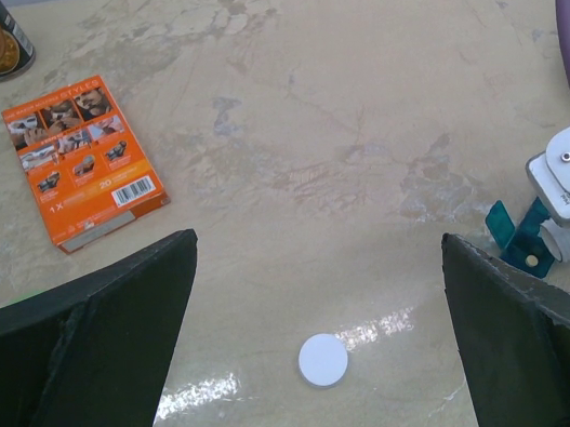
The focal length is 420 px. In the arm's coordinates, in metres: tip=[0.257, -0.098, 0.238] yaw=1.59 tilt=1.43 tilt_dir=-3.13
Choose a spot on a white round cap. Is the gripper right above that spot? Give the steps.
White round cap: at (323, 358)
Spot straight below the gripper: (319, 358)
Gap right in the picture ≈ 0.004 m
Gap up in the picture ≈ 0.000 m
Picture right, in the arm's axes = (cos(yaw), sin(yaw)) = (cos(1.59), sin(1.59)) = (-0.019, 1.000)
Picture up, in the arm's axes = (-sin(yaw), cos(yaw)) = (-1.000, -0.019)
Move = gap right × picture right + gap up × picture up = 0.004 × (-0.019, 1.000) + 0.000 × (-1.000, -0.019) = (0.000, 0.004) m
Goal = tip + move = (0.257, -0.098) + (0.000, 0.004) = (0.257, -0.094) m
Length of the move = √(0.000² + 0.004²) = 0.004 m
Lined up (within 0.02 m)? 0.004 < 0.02, so yes
